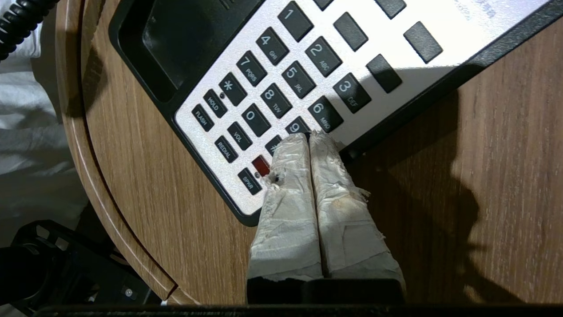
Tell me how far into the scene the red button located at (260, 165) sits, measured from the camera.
Approximately 147 millimetres
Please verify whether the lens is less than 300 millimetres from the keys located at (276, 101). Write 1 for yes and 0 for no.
1
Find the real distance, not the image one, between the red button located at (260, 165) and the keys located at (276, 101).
Approximately 34 millimetres
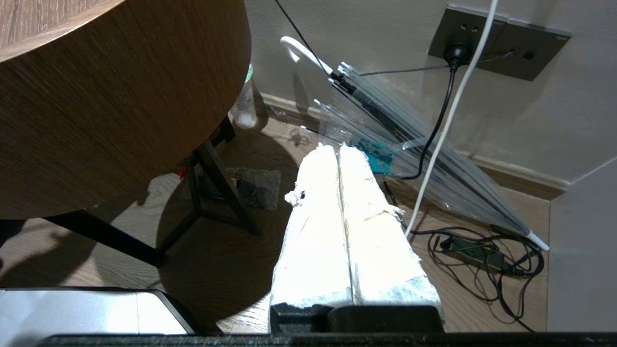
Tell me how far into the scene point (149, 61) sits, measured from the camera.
Approximately 217 millimetres
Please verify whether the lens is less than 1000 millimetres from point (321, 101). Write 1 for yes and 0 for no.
1
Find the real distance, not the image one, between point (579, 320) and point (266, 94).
Approximately 809 millimetres
